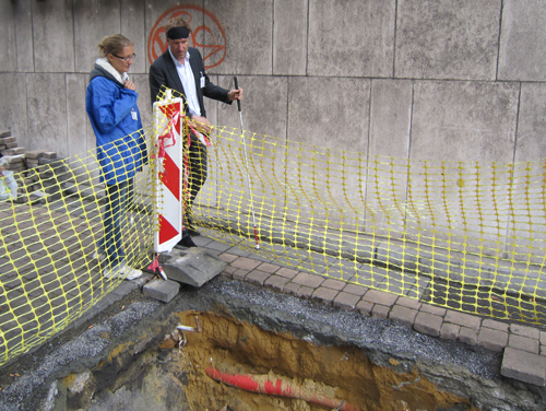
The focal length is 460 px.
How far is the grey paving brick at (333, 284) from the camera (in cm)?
397.5
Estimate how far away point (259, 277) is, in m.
4.03
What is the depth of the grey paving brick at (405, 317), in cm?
349.8
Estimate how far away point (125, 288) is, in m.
3.77
